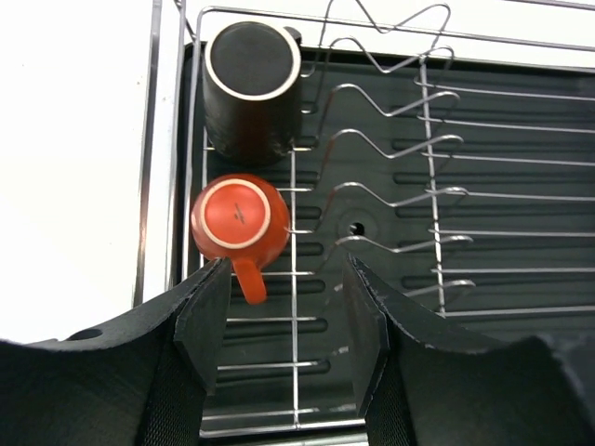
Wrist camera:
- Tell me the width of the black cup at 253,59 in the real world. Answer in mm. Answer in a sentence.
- The estimated width of the black cup at 253,59 is 54 millimetres.
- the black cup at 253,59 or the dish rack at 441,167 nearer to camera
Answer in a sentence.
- In the comparison between the black cup at 253,59 and the dish rack at 441,167, the closer to the camera is the black cup.
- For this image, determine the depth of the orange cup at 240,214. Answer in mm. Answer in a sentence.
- The distance from the camera to the orange cup at 240,214 is 197 millimetres.
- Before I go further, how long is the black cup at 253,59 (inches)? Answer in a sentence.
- Judging from the image, the black cup at 253,59 is about 3.6 inches long.
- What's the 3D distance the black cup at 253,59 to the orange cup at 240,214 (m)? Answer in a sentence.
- A string stretched from the black cup at 253,59 to the orange cup at 240,214 would measure 0.081 metres.
